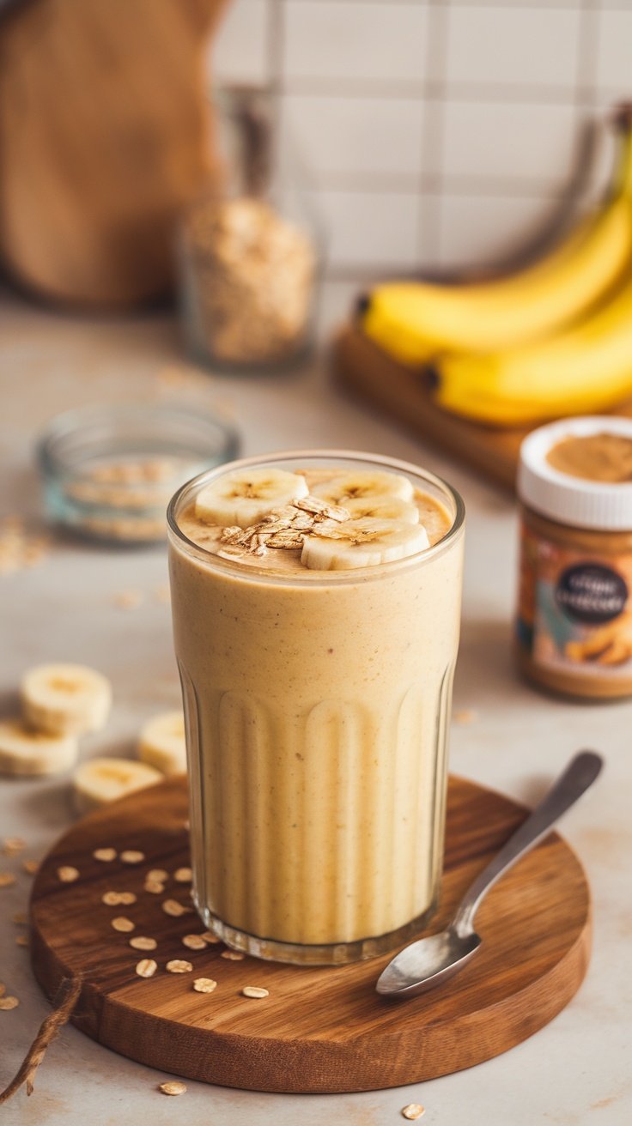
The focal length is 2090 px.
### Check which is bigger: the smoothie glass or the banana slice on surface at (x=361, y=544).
the smoothie glass

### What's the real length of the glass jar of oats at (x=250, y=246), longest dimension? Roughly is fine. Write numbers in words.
one hundred forty-six millimetres

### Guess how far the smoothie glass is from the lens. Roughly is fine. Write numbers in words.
five hundred seventy-four millimetres

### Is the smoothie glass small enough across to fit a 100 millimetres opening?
yes

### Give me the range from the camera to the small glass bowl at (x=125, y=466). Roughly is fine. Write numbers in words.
nine hundred fifty-six millimetres

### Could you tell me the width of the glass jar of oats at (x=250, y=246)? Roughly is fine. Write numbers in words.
seventy-two millimetres

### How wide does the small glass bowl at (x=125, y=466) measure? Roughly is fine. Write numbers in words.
ninety millimetres

